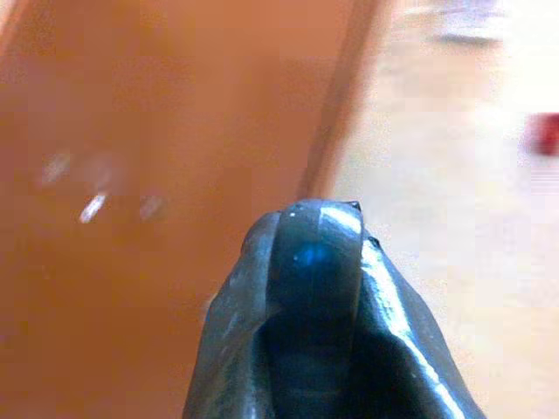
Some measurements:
pixel [372, 243] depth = 2.8 in
farther of pixel [206, 336] and pixel [17, 28] = Pixel [17, 28]
pixel [29, 32] observed depth = 34.5 in
range to pixel [372, 302] = 2.4 in
pixel [305, 353] observed depth = 2.2 in
Euclidean pixel [305, 353]–pixel [372, 243] = 1.0 in
pixel [279, 235] depth from viewpoint = 2.5 in
